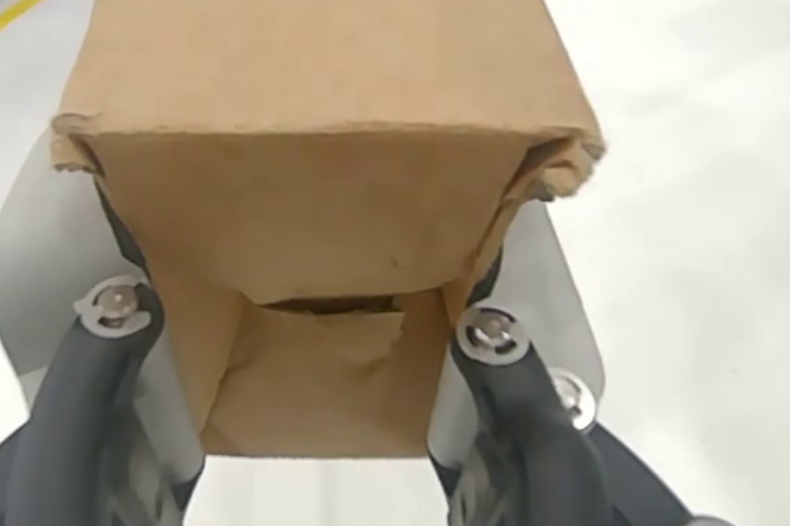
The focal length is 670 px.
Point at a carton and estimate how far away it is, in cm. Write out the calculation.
Pixel: (314, 40)
Edges: (140, 244), (558, 35)
Size in the image = √((558 - 140)² + (244 - 35)²) = 467 px
Real size ≈ 6.4 cm
Depth = focal length × real size / size in the image = 670 × 6.4 / 467 = 9.2 cm
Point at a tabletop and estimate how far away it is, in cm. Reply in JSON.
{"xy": [785, 290], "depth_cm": 34.8}
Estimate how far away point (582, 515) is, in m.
0.069
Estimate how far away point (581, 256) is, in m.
0.384
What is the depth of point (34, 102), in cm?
179.3
